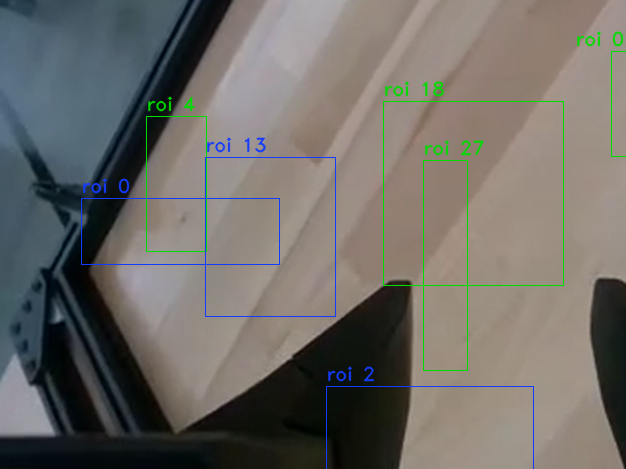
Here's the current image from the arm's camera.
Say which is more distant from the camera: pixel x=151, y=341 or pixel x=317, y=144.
pixel x=151, y=341
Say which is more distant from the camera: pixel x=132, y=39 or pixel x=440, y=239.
pixel x=132, y=39
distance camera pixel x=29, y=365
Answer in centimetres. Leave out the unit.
50.3
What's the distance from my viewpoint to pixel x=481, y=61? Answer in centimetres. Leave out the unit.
28.5
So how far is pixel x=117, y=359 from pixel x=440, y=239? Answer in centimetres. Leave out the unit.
25.7
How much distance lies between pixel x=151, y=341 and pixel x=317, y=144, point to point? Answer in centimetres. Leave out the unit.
18.3
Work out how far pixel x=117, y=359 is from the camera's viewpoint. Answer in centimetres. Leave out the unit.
44.9
